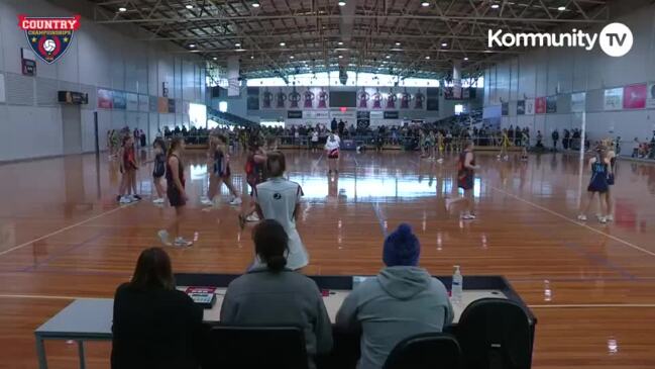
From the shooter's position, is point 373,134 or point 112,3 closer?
point 112,3

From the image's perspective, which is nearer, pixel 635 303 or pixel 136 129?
pixel 635 303

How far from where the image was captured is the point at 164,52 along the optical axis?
4016cm

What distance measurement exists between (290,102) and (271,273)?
1892 inches

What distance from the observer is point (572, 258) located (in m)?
7.25

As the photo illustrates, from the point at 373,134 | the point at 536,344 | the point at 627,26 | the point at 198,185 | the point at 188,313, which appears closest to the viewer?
the point at 188,313

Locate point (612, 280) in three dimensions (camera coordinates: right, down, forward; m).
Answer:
(3.21, 1.08, 6.25)

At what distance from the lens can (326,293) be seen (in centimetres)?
347

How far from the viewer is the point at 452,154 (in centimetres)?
3152

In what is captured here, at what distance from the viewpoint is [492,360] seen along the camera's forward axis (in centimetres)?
268

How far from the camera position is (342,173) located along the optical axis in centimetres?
1883

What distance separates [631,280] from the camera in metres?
6.27

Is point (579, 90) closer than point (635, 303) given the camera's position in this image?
No

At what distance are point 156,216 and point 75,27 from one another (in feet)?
38.5

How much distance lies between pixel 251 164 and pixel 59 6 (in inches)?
786

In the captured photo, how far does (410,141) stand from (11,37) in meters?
23.3

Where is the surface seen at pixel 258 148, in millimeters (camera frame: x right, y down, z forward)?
(-1277, -676, 10312)

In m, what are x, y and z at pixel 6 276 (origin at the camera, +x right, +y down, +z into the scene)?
(-3.65, 1.05, 6.31)

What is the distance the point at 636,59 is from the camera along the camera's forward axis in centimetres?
2614

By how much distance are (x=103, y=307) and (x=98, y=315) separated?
0.46 ft

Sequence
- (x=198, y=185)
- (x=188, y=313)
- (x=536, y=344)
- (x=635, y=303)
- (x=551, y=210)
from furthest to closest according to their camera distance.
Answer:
(x=198, y=185) → (x=551, y=210) → (x=635, y=303) → (x=536, y=344) → (x=188, y=313)

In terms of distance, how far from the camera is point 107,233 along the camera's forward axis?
876 cm

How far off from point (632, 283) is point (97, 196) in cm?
1105
